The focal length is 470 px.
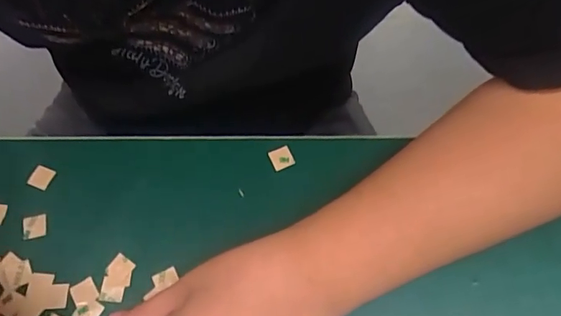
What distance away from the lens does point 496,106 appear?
279mm

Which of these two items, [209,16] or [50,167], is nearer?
[209,16]

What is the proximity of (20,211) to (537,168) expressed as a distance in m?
0.34

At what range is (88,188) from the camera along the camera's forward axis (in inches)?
13.25

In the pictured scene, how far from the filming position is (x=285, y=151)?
34.3 centimetres

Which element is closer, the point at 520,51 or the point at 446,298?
the point at 520,51

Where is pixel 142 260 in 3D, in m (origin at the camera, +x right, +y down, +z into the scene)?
(-0.092, 0.069, 0.314)

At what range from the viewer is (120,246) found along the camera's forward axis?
31.8cm

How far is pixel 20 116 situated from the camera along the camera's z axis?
4.883ft

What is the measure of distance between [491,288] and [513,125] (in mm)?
107

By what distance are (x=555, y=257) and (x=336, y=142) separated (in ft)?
0.54

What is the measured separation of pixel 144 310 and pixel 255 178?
11.5cm

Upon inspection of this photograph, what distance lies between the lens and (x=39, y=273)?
31.3 centimetres

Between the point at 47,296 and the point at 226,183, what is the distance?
13.7 centimetres

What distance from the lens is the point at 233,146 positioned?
13.63 inches

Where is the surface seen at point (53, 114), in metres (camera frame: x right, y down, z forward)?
(-0.285, -0.054, 0.589)

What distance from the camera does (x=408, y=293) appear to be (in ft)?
0.99

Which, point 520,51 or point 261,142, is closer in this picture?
point 520,51

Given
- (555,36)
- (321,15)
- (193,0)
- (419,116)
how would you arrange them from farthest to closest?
(419,116), (321,15), (193,0), (555,36)

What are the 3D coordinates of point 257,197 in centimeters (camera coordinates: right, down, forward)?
(-1.6, 2.8, 33.1)

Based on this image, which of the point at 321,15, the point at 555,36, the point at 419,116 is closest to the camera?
the point at 555,36

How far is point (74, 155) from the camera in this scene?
347 millimetres

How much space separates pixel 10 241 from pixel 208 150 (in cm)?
14.9
